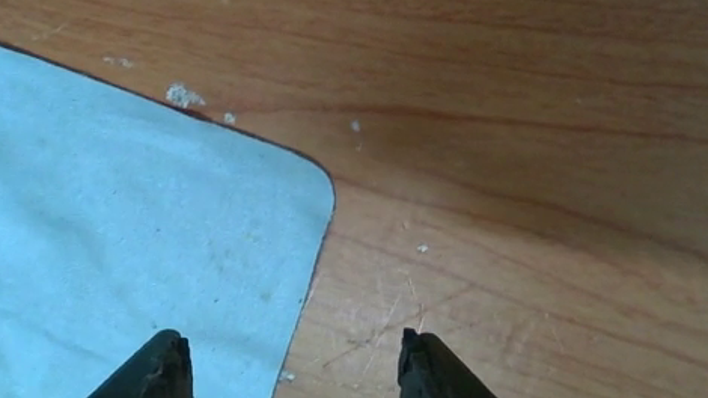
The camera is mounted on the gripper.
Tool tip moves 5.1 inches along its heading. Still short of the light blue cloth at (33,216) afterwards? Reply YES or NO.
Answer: NO.
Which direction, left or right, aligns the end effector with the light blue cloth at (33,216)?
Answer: Left.
